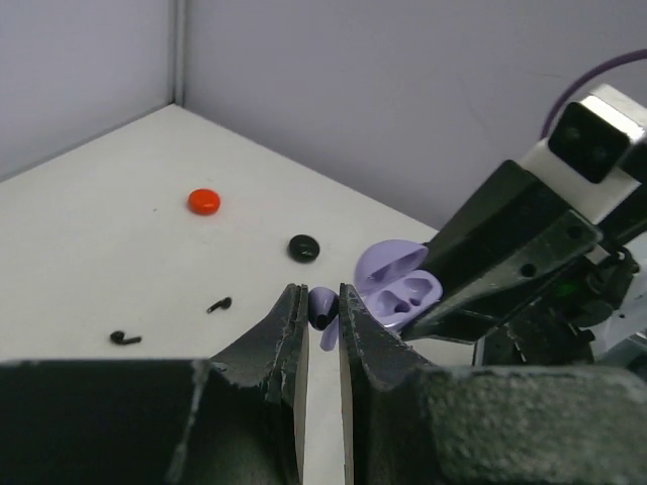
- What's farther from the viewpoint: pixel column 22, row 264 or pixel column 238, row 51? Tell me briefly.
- Probably pixel column 238, row 51.
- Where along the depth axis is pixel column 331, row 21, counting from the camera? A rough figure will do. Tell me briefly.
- I'd estimate 0.66 metres.
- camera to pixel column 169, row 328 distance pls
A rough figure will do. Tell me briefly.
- Maybe 0.46 metres.
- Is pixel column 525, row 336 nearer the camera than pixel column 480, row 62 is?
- Yes
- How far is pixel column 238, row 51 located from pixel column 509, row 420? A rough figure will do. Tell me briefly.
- It's about 0.83 metres.
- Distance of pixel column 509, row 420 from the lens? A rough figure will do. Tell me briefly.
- Looks like 0.03 metres.
